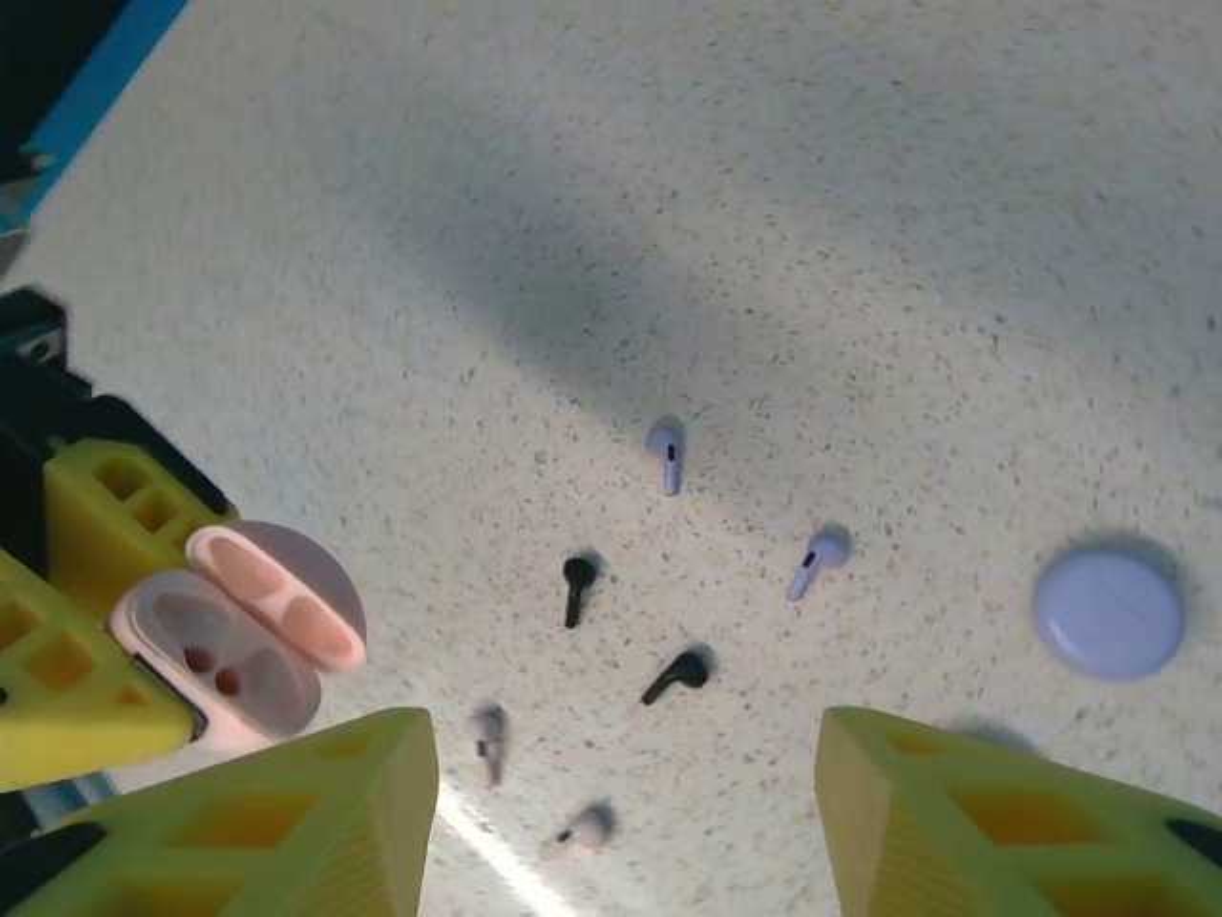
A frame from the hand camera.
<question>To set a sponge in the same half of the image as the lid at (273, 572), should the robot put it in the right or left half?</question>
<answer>left</answer>
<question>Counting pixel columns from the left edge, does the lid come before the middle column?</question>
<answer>yes</answer>
